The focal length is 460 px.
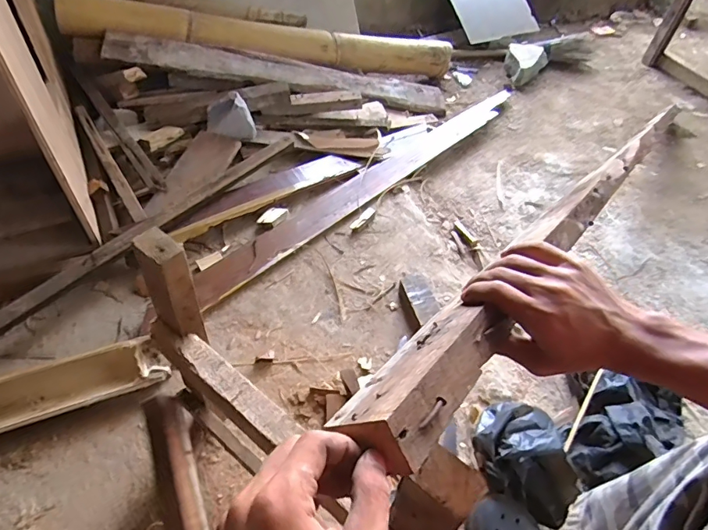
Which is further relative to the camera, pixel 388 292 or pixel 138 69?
pixel 138 69

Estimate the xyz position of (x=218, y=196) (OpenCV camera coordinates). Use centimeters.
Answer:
(-33.9, -17.1, 115.7)

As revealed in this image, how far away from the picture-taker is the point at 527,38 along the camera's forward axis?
2.012 m

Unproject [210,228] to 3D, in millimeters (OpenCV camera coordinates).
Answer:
(-347, -88, 1119)

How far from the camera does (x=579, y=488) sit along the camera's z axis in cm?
67.2

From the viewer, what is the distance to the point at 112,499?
73.7 centimetres

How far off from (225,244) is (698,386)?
3.178 ft

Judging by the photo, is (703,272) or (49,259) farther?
(703,272)

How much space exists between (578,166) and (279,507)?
1.484 m

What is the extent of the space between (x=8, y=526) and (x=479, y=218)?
1160 mm

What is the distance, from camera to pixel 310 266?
3.567 ft

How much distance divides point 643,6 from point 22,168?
261.5 cm

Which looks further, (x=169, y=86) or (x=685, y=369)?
(x=169, y=86)

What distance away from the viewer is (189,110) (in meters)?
1.347

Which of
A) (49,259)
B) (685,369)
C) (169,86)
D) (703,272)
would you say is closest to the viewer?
(685,369)

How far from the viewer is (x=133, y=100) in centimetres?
136.9

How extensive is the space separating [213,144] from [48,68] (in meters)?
0.449

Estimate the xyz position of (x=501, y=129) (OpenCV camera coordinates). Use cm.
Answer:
(49.2, -45.2, 154.3)

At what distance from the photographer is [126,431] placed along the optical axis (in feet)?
2.615

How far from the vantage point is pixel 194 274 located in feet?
3.390

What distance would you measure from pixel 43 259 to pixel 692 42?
8.576 feet

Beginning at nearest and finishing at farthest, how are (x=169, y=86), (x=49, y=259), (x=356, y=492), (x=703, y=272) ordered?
(x=356, y=492) → (x=49, y=259) → (x=703, y=272) → (x=169, y=86)

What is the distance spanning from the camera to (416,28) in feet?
6.040
